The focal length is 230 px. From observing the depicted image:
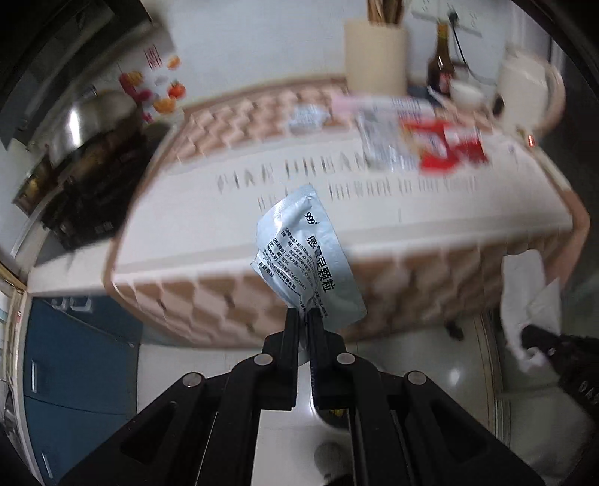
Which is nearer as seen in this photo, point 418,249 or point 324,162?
point 418,249

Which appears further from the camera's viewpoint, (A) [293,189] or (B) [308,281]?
(A) [293,189]

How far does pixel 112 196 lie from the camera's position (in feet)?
1.27

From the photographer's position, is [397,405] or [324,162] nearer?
[397,405]

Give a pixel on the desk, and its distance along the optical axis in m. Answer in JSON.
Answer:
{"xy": [224, 224], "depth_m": 0.280}

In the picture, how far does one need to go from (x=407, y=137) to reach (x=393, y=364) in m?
0.84

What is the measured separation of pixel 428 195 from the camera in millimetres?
258

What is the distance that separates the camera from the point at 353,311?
0.14 metres

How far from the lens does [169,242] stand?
0.917ft

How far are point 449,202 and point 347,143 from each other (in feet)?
0.61

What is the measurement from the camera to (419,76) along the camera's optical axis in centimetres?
46.1

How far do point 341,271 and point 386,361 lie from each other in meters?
0.88

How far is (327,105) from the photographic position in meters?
0.43

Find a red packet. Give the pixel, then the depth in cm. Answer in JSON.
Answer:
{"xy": [452, 144], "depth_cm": 30.9}

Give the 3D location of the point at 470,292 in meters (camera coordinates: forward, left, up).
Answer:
(0.318, -0.297, -0.067)

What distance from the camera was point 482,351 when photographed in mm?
741

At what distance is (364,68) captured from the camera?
1.223 feet

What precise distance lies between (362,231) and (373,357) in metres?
0.78

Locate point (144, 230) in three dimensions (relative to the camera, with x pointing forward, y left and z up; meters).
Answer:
(0.304, 0.251, 0.039)

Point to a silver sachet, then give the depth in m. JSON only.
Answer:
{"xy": [305, 257], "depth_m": 0.138}
